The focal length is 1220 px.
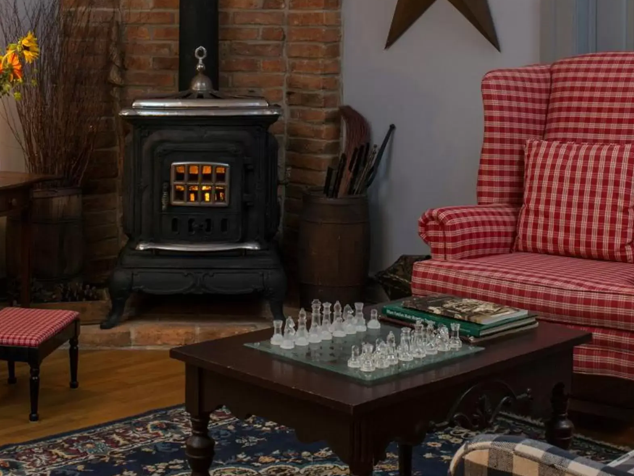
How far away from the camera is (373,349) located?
275cm

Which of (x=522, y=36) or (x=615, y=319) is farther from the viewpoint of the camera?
(x=522, y=36)

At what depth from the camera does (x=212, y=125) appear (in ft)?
15.9

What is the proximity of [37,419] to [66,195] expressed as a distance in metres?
1.47

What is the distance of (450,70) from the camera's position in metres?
5.12

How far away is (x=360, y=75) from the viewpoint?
5.48 m

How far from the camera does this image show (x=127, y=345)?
16.0 ft

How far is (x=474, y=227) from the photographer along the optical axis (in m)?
4.07

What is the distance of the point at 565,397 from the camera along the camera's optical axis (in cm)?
298

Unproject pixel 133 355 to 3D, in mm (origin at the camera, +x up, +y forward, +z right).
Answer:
(-457, 4747, -713)

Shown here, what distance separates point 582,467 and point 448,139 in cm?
364

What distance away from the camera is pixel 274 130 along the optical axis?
18.3 ft

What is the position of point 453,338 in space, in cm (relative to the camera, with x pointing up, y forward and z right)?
(-23, 286, 32)

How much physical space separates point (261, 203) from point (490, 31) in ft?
3.81

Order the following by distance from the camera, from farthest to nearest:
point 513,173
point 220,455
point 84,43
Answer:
point 84,43 > point 513,173 > point 220,455

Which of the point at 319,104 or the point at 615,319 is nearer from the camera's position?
the point at 615,319

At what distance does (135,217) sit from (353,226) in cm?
90

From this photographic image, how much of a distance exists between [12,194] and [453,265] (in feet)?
5.67

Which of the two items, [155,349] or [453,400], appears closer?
[453,400]

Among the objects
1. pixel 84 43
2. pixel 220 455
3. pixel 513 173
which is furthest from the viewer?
pixel 84 43

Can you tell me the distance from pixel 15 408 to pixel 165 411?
51 centimetres

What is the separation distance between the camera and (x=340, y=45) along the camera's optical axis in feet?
18.1

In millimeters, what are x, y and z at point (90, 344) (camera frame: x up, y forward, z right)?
(-422, 4823, -898)
